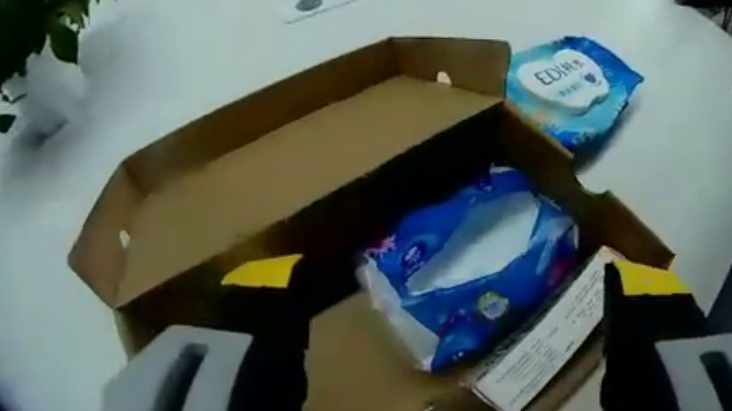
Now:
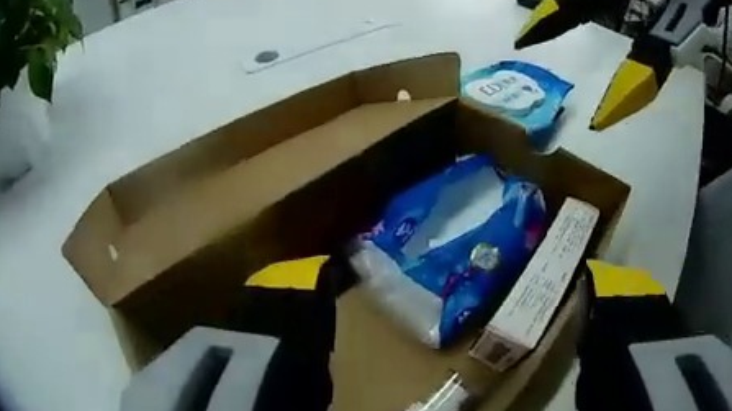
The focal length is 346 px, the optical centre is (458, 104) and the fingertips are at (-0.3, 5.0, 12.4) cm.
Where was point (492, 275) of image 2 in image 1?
[496, 323]
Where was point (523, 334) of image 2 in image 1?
[507, 403]
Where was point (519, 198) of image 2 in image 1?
[548, 241]
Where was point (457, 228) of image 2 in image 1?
[472, 266]
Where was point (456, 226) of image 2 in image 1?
[472, 260]
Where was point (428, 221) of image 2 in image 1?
[442, 251]
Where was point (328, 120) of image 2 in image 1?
[362, 89]
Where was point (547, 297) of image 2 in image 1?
[544, 368]
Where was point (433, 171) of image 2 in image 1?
[461, 183]
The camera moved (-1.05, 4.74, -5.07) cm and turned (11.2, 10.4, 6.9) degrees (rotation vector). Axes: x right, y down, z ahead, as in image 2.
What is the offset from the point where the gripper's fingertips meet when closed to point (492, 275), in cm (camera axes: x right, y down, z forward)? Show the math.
Same point in image 1: (496, 323)
Lens distortion: too large to triangulate
Estimated depth ~ 19.4 cm
Right of the camera ~ 2.1 cm
Down from the camera ~ 10.5 cm
From the fingertips = (right, down, depth) - fingertips = (2.1, 10.5, 19.4) - (-0.3, 5.0, 12.4) = (2.4, 5.5, 7.0) cm
Would the fingertips close on that exact spot? no
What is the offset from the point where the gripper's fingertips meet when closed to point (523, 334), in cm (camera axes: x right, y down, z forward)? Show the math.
Same point in image 1: (507, 403)
Lens distortion: too large to triangulate
Estimated depth ~ 14.6 cm
Right of the camera ~ 3.3 cm
Down from the camera ~ 11.7 cm
From the fingertips = (right, down, depth) - fingertips = (3.3, 11.7, 14.6) - (-0.3, 5.0, 12.4) = (3.6, 6.7, 2.2) cm
Would the fingertips close on that exact spot? no
